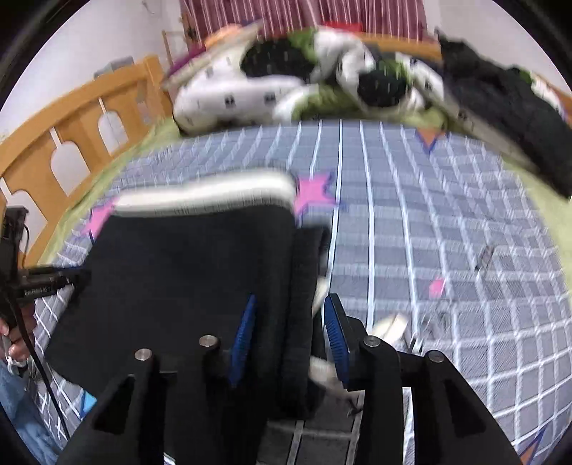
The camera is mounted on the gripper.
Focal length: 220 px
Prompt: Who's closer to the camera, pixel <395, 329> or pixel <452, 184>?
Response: pixel <395, 329>

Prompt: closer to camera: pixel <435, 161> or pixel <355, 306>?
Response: pixel <355, 306>

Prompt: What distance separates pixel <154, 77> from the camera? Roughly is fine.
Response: roughly 67 centimetres

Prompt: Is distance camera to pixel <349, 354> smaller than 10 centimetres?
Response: yes

